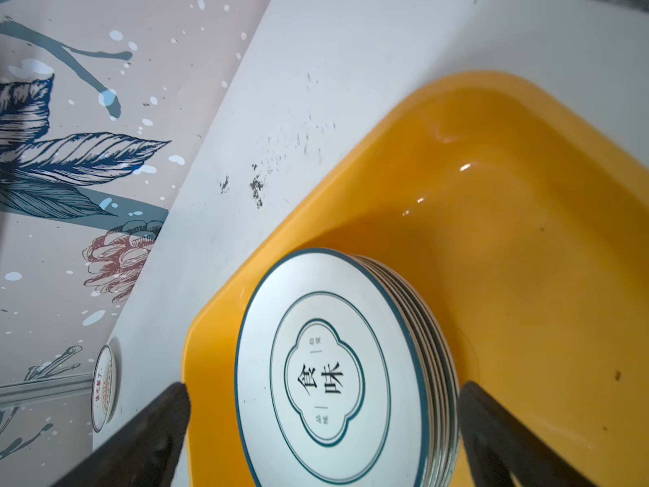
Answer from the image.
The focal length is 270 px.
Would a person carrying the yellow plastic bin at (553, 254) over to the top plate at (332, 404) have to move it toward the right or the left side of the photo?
left

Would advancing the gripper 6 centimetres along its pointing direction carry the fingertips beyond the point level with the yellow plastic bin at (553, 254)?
No

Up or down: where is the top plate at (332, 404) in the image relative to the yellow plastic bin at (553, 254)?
down

